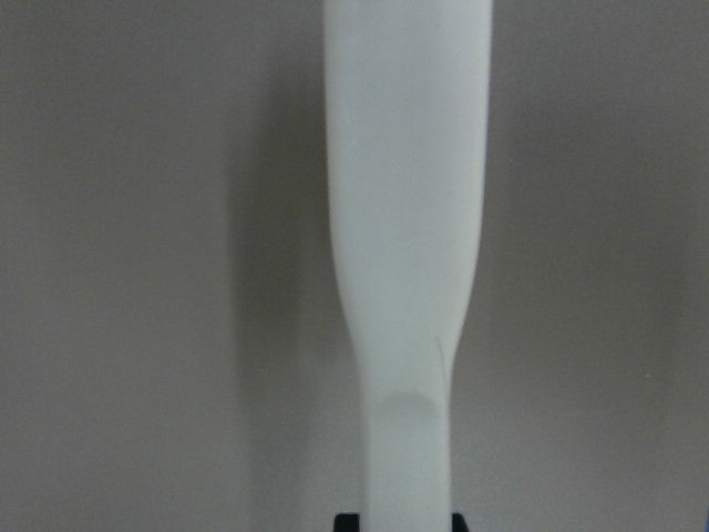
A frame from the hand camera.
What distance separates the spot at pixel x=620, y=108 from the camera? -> 25 centimeters
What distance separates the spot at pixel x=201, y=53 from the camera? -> 23 centimeters
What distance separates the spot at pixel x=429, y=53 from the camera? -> 13 centimeters
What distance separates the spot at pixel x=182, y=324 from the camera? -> 24 centimeters
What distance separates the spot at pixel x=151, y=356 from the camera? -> 24 centimeters
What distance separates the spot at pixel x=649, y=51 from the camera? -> 25 centimeters
